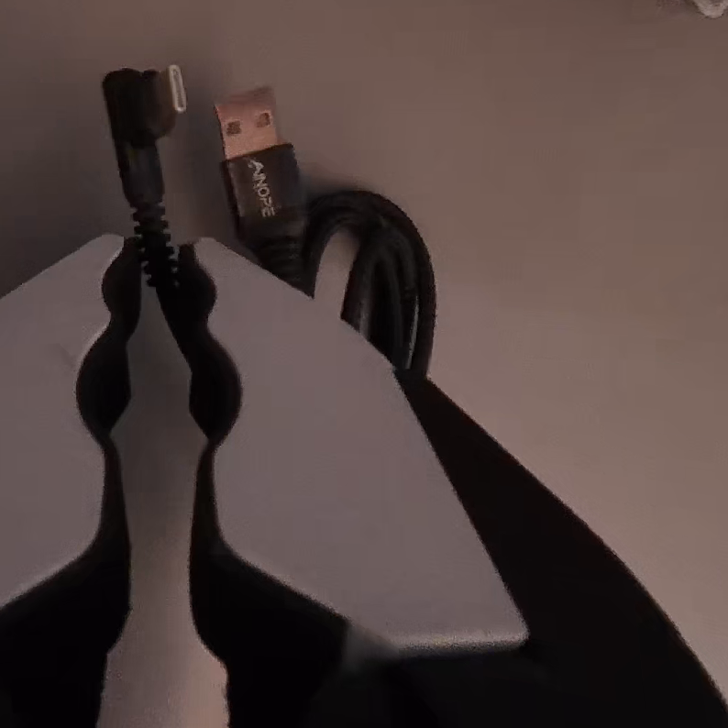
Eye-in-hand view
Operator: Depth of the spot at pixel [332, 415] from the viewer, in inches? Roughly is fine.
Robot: around 4 inches
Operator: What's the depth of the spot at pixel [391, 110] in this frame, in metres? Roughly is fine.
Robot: around 0.18 metres
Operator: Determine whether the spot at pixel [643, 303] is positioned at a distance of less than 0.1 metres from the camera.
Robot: no
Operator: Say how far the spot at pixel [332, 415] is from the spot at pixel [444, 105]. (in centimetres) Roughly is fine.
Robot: around 12 centimetres
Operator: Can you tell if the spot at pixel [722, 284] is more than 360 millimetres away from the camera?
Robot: no
